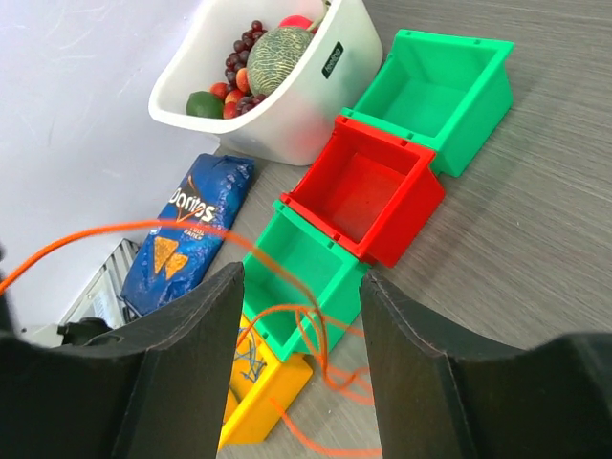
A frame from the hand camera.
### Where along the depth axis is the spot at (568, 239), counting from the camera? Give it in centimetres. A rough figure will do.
32 cm

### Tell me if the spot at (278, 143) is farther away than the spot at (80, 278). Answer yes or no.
No

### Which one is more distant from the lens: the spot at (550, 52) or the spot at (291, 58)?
The spot at (291, 58)

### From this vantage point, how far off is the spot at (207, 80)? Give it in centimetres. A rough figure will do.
67 cm

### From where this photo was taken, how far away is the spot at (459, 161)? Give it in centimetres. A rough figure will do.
38 cm

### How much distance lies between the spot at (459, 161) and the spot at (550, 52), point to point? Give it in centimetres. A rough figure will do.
16 cm

